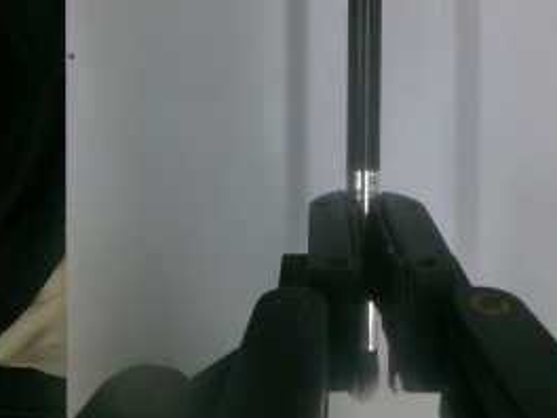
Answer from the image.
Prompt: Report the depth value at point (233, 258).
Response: Around 18.3cm.

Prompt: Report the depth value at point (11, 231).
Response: Around 25.6cm.

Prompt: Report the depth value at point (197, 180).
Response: Around 18.1cm.

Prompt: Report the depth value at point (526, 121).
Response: Around 16.5cm.

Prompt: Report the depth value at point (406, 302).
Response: Around 7.4cm.

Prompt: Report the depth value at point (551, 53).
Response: Around 16.1cm.

